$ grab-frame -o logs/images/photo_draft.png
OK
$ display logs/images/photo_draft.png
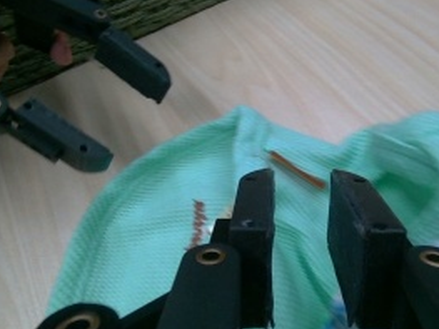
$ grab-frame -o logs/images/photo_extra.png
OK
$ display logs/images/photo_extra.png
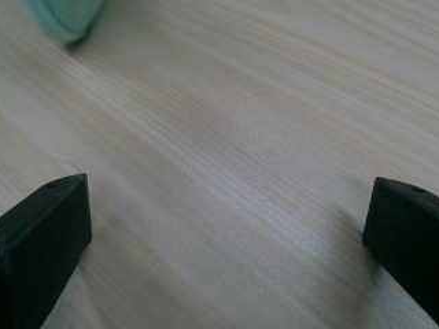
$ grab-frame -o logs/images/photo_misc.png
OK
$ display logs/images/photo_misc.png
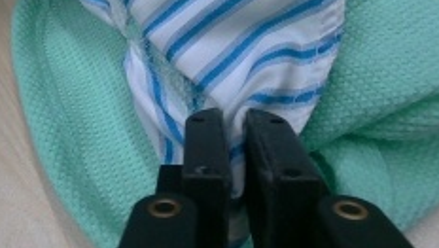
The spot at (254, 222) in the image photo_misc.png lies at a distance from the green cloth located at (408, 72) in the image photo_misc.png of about 2.6 inches.
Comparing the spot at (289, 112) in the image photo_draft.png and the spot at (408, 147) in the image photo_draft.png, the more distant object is the spot at (289, 112) in the image photo_draft.png.
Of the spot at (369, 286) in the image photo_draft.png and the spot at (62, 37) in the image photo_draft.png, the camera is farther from the spot at (62, 37) in the image photo_draft.png.
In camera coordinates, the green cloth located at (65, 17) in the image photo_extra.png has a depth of 4.8 inches.
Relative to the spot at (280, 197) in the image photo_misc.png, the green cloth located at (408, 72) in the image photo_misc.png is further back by 1.7 inches.
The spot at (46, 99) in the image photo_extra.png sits 4.7 inches from the camera.
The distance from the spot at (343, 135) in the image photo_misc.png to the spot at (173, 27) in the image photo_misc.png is 2.3 inches.
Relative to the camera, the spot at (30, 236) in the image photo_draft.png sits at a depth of 8.5 inches.
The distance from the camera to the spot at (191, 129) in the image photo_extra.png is 4.6 inches.
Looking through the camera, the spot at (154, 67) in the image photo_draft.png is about 7.5 inches away.
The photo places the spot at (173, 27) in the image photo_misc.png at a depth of 4.8 inches.
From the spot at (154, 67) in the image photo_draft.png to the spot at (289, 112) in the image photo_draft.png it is 3.3 inches.
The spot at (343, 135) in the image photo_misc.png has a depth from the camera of 4.7 inches.
